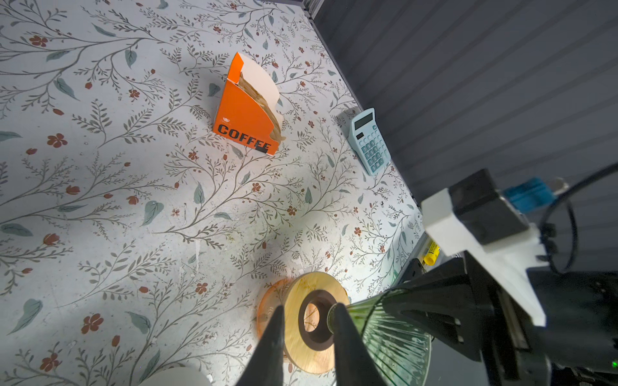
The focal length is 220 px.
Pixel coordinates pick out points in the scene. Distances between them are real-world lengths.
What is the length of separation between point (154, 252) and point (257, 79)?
25.8cm

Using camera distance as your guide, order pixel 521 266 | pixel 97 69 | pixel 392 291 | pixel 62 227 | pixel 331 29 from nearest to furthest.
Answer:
pixel 521 266 → pixel 392 291 → pixel 62 227 → pixel 97 69 → pixel 331 29

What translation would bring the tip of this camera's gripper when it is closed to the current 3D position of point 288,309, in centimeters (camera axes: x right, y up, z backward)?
(-2.2, -7.1, -14.7)

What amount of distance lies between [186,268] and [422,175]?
0.647 meters

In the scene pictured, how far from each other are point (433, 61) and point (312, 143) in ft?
1.196

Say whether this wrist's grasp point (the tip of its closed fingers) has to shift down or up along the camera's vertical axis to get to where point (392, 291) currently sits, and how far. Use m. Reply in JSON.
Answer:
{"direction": "down", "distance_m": 0.038}

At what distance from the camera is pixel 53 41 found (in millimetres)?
284

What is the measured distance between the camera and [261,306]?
1.047 feet

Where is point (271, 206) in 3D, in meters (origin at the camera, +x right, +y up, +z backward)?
(-0.066, -0.021, -0.381)

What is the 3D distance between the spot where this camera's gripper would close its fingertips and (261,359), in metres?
0.032

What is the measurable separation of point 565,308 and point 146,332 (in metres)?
0.373

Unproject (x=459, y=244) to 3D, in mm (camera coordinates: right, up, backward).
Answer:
(96, -31, -139)

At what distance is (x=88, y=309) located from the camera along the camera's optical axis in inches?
9.00

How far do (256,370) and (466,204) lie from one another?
0.437 feet

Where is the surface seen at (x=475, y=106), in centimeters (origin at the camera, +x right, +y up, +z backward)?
(39.6, 19.1, -51.5)

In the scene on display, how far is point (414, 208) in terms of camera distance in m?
0.623

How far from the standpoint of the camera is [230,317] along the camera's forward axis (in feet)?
0.971

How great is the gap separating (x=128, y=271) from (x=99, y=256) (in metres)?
0.033

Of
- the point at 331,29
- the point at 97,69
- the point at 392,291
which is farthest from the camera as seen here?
the point at 331,29

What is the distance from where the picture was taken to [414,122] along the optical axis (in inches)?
24.41

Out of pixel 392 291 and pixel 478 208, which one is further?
pixel 392 291

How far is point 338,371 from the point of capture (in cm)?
7.1

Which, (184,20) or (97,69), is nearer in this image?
(97,69)

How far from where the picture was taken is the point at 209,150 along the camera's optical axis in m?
0.352

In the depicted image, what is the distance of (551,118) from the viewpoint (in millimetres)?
442

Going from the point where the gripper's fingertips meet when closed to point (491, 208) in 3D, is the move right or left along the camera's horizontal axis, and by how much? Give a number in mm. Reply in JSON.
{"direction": "right", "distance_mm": 103}

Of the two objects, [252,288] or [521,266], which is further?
[252,288]
